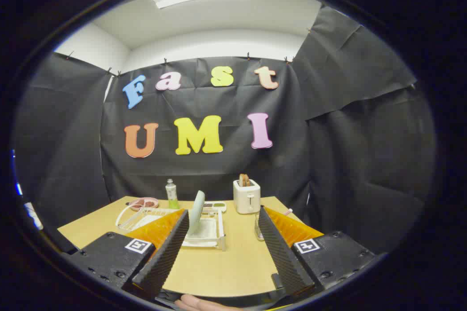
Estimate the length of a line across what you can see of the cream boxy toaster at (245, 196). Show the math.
True size ≈ 13.6 cm
Edge pixels: (233, 197), (260, 196)
Size in pixels = √((260 − 233)² + (197 − 196)²) = 27 px
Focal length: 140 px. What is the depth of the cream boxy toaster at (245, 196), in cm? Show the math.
Depth = focal length × true size / size in pixels = 140 × 13.6 / 27 = 70.5 cm
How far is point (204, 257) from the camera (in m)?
0.318
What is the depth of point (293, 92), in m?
1.067
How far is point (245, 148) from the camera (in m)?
1.050
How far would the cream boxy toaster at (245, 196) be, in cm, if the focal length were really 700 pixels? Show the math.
Depth = focal length × true size / size in pixels = 700 × 13.6 / 27 = 352.6 cm
